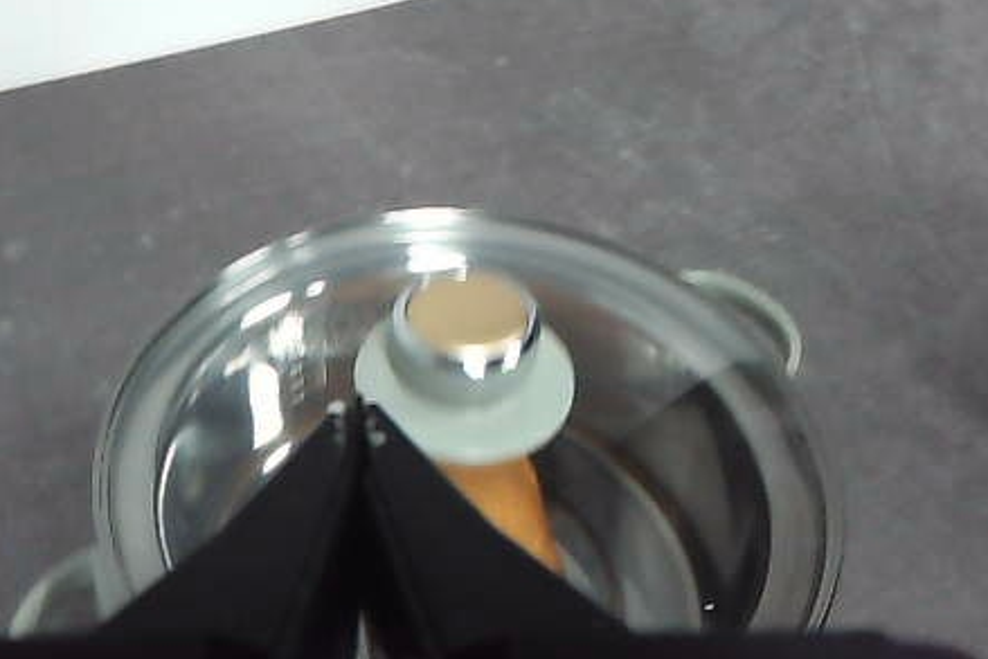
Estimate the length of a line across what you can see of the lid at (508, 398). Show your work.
Actual size ≈ 23.7 cm
Edge pixels: (114, 413), (782, 389)
Size in pixels = √((782 − 114)² + (413 − 389)²) = 668 px
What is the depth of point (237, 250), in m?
0.64
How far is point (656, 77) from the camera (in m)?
0.79
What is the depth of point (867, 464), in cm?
50.3
